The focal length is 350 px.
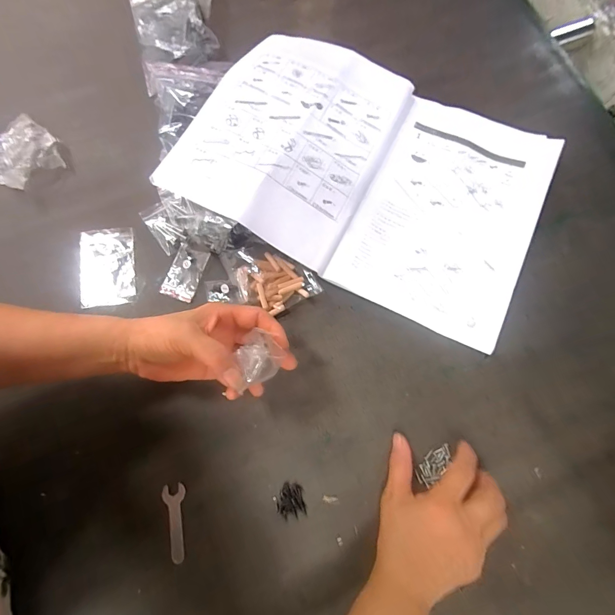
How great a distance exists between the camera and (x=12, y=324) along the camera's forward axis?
0.276m

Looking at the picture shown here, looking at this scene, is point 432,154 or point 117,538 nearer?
point 117,538

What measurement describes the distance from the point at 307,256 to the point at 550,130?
0.368 metres

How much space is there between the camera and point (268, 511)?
343 mm

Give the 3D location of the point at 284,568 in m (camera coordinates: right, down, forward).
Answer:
(-0.021, 0.242, 0.330)

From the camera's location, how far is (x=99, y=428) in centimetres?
36.1

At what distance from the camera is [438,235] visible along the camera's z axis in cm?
42.0

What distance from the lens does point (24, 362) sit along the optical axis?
11.00 inches

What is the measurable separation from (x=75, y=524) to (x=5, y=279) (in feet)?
0.915

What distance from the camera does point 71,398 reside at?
0.364m

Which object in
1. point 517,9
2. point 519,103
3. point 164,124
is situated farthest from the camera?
point 517,9

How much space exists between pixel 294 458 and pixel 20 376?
0.249m

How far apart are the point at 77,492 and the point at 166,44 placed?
0.526m

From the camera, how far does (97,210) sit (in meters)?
0.418

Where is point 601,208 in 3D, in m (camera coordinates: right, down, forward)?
(0.364, -0.122, 0.440)

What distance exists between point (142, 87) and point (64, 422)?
405mm

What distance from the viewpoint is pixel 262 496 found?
1.133 feet

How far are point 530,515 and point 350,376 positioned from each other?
217 mm

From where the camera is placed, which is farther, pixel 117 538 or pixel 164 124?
pixel 164 124

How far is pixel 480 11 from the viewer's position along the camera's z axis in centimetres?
51.3

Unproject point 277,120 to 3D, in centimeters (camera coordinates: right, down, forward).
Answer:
(-3.4, -21.4, 40.6)

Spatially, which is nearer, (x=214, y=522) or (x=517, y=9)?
(x=214, y=522)

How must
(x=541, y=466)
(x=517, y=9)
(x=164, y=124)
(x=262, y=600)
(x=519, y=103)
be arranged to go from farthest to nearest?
(x=517, y=9), (x=519, y=103), (x=164, y=124), (x=541, y=466), (x=262, y=600)
